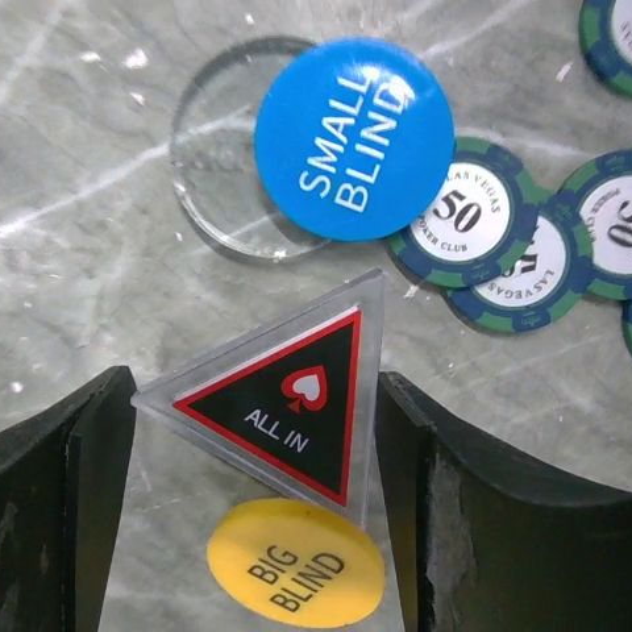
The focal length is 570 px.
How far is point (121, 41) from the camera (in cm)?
15.8
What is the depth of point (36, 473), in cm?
8.6
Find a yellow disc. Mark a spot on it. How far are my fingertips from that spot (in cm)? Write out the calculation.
Where the fingertips would meet: pixel (257, 385), depth: about 14.9 cm
Yellow disc: pixel (294, 560), depth: about 15.5 cm
Forward = object depth - fingertip depth = 15.5 - 14.9 = 0.6 cm
Right of the fingertips: about 1.0 cm
Down from the fingertips: about 4.9 cm
Total distance = sqrt(forward^2 + right^2 + down^2) = sqrt(0.6^2 + 1.0^2 + 4.9^2) = 5.0 cm
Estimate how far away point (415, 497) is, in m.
0.104
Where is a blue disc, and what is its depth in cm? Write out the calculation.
Location: (356, 121)
Edge pixels: (308, 230), (399, 48)
Size in the image = sqrt((399 - 308)^2 + (230 - 48)^2) = 203 px
Real size: about 4.9 cm
Depth = focal length * real size / size in the image = 570 * 4.9 / 203 = 13.8 cm
